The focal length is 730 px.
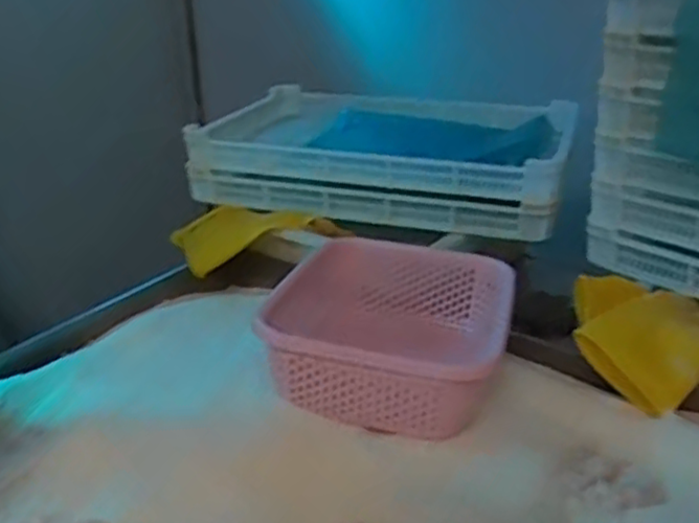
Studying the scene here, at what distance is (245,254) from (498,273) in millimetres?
447

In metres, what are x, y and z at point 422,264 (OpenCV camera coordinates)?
(0.098, 0.004, 0.986)

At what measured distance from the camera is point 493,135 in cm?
124.7

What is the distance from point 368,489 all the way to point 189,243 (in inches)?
25.22

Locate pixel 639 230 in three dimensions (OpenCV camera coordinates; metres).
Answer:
(0.358, -0.038, 0.904)

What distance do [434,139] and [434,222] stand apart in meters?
0.236

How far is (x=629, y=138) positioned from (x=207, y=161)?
25.65 inches

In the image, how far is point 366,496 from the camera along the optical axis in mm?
657

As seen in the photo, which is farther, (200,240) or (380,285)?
(200,240)

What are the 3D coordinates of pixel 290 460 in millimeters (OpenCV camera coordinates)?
(-55, 186, 683)

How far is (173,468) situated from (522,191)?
646 millimetres

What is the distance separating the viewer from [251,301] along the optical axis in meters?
1.085

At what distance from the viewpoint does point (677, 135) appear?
822 mm

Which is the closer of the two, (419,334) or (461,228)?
(419,334)

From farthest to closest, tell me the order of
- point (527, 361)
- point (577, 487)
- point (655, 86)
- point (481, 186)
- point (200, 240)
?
point (200, 240) → point (481, 186) → point (527, 361) → point (655, 86) → point (577, 487)

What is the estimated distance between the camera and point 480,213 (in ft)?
3.546

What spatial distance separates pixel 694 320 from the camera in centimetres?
82.4

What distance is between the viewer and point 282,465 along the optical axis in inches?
26.77

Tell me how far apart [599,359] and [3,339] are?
65.16 inches

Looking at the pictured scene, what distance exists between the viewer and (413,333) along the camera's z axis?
1.008 meters

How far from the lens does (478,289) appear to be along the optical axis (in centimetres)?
96.6

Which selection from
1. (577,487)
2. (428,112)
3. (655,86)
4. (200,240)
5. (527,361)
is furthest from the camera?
(428,112)

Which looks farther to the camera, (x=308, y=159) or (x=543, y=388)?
(x=308, y=159)
